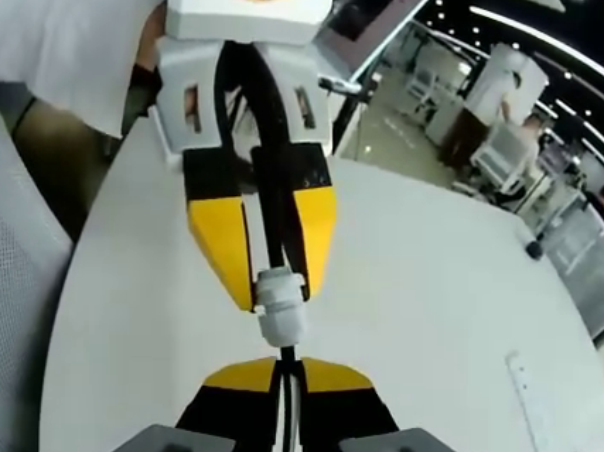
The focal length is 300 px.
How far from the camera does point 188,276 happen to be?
0.914 feet

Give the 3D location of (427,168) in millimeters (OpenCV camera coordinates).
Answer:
(1348, -594, 2971)

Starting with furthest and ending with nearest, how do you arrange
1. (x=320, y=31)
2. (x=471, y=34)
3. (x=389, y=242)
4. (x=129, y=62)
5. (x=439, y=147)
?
(x=471, y=34)
(x=439, y=147)
(x=320, y=31)
(x=389, y=242)
(x=129, y=62)

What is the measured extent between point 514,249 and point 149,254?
2.728ft

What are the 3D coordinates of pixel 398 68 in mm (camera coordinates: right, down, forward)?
(1827, -2864, 4799)

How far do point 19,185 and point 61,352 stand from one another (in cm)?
14.6

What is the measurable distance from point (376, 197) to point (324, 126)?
411 mm

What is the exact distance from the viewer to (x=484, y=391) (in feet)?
1.01

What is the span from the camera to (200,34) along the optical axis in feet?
0.37

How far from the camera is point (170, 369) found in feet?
0.68

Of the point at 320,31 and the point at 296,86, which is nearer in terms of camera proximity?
the point at 296,86

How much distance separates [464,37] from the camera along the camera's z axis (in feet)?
12.87

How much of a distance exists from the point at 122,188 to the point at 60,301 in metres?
0.17

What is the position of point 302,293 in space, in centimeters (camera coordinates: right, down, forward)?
(0.0, 2.7, 12.0)

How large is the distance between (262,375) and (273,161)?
0.300ft

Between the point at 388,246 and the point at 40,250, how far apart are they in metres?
0.44

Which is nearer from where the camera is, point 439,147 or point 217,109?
point 217,109

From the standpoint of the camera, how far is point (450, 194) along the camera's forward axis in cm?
70.8

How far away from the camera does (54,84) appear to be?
14.3 centimetres

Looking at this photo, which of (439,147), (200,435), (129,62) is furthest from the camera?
(439,147)

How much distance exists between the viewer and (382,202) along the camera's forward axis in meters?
0.53

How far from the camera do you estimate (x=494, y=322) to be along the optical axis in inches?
16.40

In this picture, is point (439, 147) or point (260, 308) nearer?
point (260, 308)
